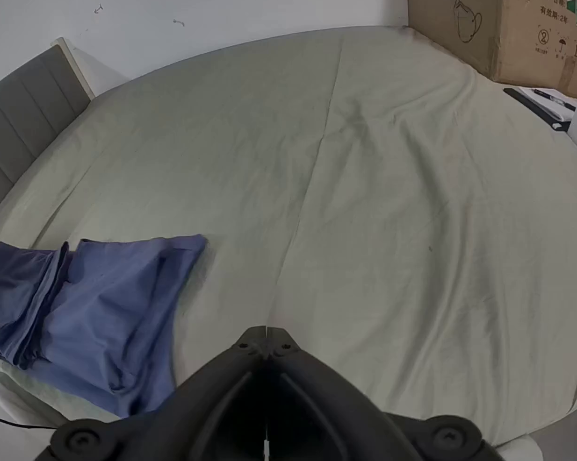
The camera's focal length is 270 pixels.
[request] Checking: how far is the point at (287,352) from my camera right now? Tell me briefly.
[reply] It's 84 mm away.
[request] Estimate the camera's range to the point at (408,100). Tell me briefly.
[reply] 403 mm or so.
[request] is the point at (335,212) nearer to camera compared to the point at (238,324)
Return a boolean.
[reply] false
